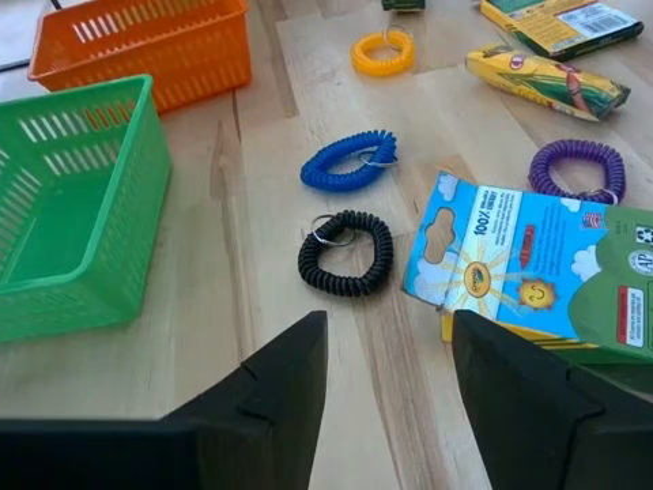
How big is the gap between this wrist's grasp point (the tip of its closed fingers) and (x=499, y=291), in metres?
0.08

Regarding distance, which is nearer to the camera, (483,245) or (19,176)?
(483,245)

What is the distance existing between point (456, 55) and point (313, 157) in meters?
0.15

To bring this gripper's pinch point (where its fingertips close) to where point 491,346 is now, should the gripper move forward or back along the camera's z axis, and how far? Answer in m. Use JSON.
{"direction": "back", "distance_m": 0.026}

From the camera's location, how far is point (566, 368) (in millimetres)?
72

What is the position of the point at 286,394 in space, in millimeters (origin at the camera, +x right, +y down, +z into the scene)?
(-6, 22, 66)

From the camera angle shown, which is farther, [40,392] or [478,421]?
[40,392]

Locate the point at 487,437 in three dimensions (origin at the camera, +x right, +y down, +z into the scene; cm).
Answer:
(3.2, 3.8, 8.4)

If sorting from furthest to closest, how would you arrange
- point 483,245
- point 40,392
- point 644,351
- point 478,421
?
point 40,392 > point 483,245 > point 644,351 > point 478,421

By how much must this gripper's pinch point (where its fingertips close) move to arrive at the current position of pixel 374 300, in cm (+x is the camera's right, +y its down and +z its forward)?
(0.7, 0.6, 10.2)

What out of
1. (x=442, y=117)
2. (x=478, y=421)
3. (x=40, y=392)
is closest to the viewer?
(x=478, y=421)

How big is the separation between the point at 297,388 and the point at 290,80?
31.5 centimetres

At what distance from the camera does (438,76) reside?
31.5cm

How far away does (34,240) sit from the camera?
27.9 cm

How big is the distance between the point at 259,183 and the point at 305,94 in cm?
9.4

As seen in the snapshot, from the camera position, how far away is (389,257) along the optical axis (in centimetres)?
21.6

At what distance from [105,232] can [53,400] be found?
8.5cm

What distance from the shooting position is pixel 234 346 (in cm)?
21.0

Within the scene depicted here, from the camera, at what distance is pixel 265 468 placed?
5.6 cm

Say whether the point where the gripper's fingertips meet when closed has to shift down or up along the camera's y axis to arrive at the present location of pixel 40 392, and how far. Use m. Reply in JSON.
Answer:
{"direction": "down", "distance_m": 0.050}

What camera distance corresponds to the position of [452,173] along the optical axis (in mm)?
253

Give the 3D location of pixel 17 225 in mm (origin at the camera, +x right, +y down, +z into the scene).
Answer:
(-189, -12, 279)

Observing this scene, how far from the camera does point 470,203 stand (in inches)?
7.91

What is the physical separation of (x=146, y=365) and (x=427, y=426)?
0.436ft

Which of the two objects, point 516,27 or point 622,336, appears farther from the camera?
point 516,27

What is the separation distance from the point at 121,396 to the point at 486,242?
0.18 metres

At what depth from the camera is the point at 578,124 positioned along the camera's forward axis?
0.26 m
